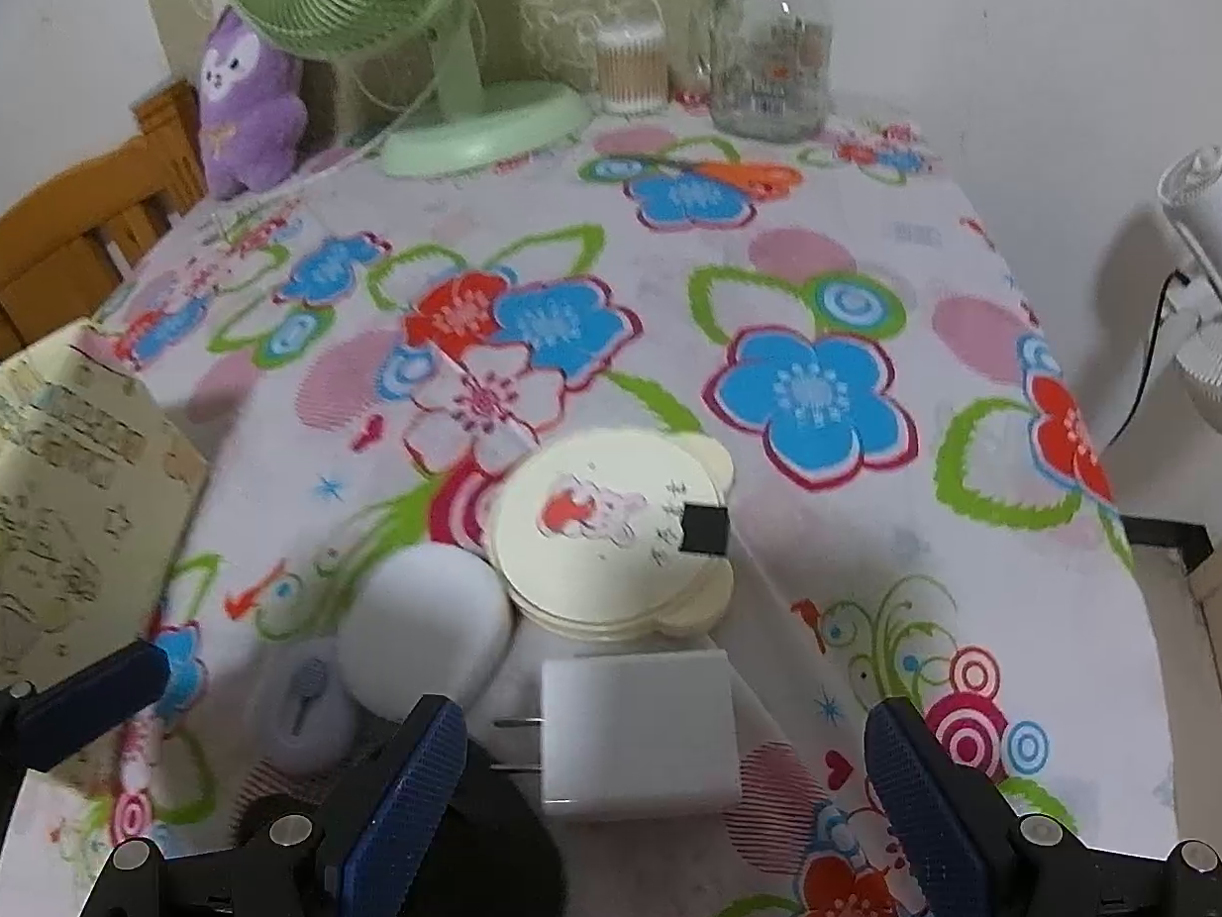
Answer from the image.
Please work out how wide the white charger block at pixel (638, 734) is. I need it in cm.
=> approximately 4.4cm
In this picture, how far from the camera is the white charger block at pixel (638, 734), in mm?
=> approximately 134mm
